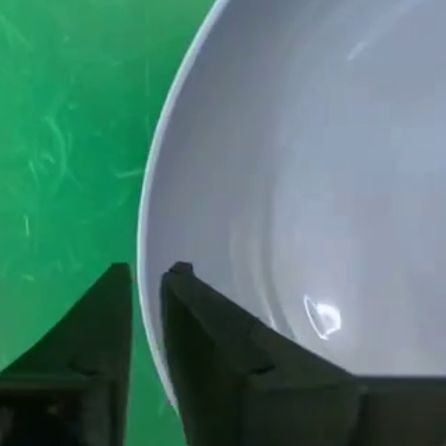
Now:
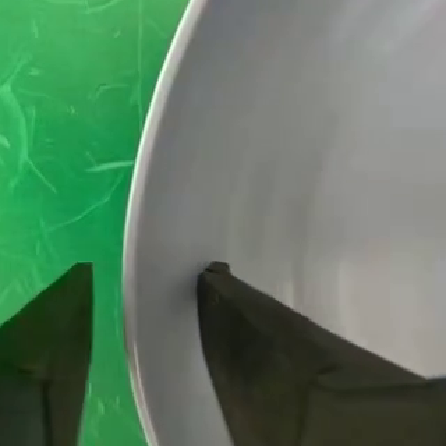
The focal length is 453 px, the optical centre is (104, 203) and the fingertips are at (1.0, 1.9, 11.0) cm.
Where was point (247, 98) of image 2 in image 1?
[225, 128]
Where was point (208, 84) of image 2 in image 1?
[196, 120]
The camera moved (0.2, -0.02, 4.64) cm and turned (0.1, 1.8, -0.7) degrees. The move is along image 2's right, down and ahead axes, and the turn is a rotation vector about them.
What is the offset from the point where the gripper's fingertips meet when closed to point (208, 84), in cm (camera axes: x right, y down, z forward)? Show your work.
In image 1: (196, 120)
Lens distortion: small
With the camera's turn undone = (196, 120) rotated by (-0.1, -1.8, 0.7) degrees = (182, 122)
Disparity in y = 122 - 84 = 38 px
Pixels from centre = 122 - 203 = -81 px
Depth = (focal length * move down - pixels from centre * move ahead) / disparity = (453 * (-0.02) - (-81) * 4.64) / 38 = (-9.06 - (-375.84)) / 38 = 366.78 / 38 = 9.7 cm
Right of the camera = (x - centre x) * depth / focal length = (208 - 104) * 9.7 / 453 = 2.2 cm
Down from the camera = (y - centre y) * depth / focal length = (84 - 203) * 9.7 / 453 = -2.5 cm
Offset = (right, down, depth) - fingertips = (2.2, -2.5, 9.7) - (1.0, 1.9, 11.0) = (1.2, -4.4, -1.3) cm
If I closed now, would that point be between the fingertips? no
